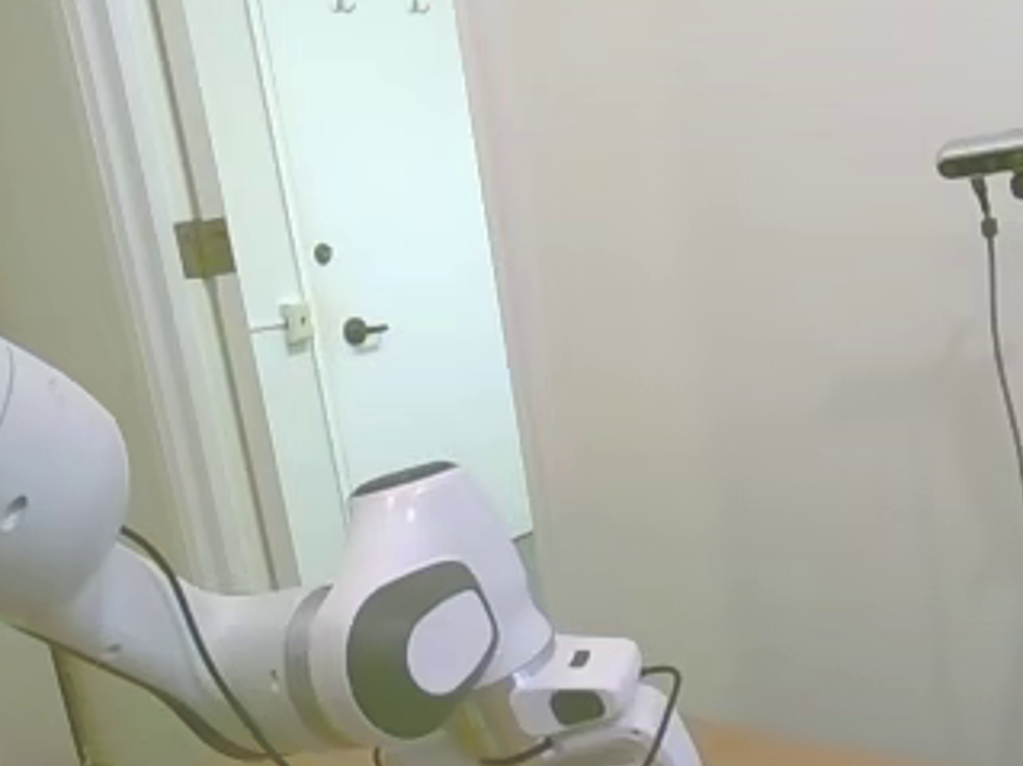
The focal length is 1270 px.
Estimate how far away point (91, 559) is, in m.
0.540
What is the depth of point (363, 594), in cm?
67.1
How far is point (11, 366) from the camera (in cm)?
51.6
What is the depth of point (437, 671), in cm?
67.6
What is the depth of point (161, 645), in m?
0.683
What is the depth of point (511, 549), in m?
0.761
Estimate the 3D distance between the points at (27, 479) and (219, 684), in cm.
23.3
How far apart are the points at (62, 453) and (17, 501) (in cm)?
2.7
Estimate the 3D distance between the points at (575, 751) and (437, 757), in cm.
9.2
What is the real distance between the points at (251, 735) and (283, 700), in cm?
4.7
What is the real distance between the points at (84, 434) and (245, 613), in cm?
21.5
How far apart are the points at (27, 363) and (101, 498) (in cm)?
6.2
